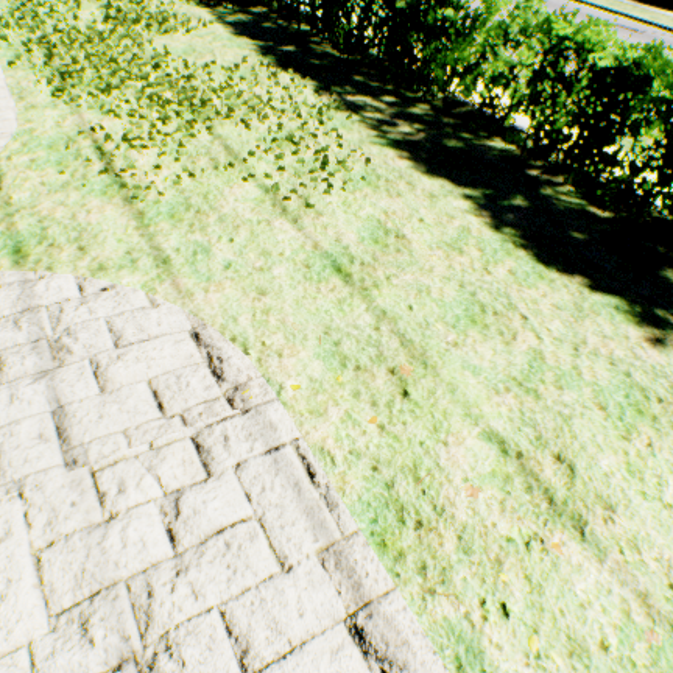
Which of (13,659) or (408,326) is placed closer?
(13,659)

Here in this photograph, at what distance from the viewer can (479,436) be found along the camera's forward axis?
3738 millimetres

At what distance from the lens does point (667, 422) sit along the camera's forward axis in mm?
4063

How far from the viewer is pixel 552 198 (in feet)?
22.0

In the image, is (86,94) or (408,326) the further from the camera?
(86,94)

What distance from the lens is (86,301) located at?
14.0 ft

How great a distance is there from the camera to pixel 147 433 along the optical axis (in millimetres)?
3409

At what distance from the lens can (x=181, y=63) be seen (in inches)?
350

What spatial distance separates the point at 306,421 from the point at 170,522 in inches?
44.6

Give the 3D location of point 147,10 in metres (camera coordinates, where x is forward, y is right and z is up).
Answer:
(10.91, -4.19, 7.21)

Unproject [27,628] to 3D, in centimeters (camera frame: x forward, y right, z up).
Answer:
(252, -158, -149)

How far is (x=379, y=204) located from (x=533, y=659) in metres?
4.75

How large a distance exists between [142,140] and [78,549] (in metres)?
5.41

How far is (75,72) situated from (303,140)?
4.08 metres

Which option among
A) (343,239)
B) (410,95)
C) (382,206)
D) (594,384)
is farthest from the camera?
(410,95)

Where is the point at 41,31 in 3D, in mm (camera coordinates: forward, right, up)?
(9201, -5522, 5695)

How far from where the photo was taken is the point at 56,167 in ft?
19.0

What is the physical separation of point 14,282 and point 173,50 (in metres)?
7.03

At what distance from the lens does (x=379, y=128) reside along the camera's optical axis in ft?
25.4

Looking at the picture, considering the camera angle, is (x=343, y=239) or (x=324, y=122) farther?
(x=324, y=122)

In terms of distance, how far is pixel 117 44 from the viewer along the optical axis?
9.22 meters

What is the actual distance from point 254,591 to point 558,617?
1.74 m

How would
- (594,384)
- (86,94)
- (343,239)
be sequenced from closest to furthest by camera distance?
(594,384)
(343,239)
(86,94)
